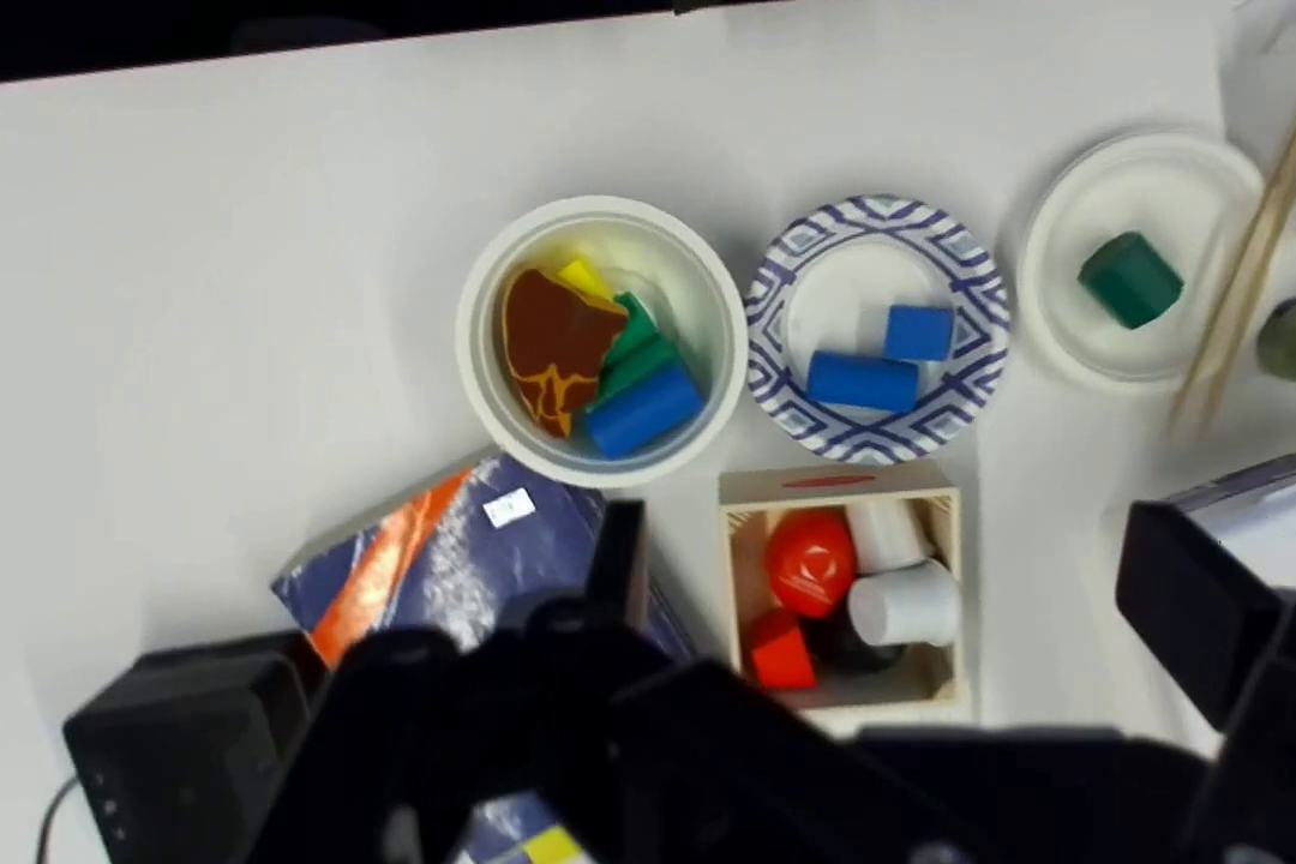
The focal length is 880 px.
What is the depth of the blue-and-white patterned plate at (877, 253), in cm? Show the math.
True span ≈ 15.2 cm
Edges: (877, 195), (877, 463)
Span in pixels = 463 - 195 = 268 px
Depth = focal length · true span / span in pixels = 880 · 15.2 / 268 = 49.9 cm
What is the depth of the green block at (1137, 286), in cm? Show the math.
True span ≈ 4.9 cm
Edges: (1101, 247), (1161, 313)
Span in pixels = √((1161 - 1101)² + (313 - 247)²) = 89 px
Depth = focal length · true span / span in pixels = 880 · 4.9 / 89 = 48.4 cm
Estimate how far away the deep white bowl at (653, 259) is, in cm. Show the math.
True span ≈ 15.6 cm
Edges: (601, 197), (601, 487)
Span in pixels = 487 - 197 = 290 px
Depth = focal length · true span / span in pixels = 880 · 15.6 / 290 = 47.3 cm
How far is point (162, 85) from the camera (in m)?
0.48
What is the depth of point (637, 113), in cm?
49.2
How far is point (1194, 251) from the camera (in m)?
0.52
